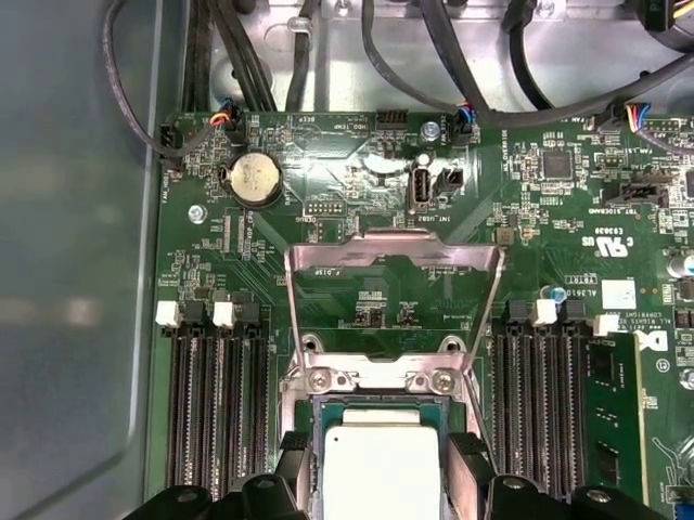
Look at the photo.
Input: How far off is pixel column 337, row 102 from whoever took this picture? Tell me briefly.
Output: 7.6 inches from the camera.
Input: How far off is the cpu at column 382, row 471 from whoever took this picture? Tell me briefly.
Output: 6.1 inches from the camera.
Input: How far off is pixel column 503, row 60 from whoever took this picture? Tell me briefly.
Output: 7.6 inches from the camera.
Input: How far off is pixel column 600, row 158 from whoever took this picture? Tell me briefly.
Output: 6.9 inches from the camera.
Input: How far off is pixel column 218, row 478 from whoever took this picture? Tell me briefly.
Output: 6.3 inches from the camera.
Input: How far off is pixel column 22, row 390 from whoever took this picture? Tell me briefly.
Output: 4.2 inches from the camera.
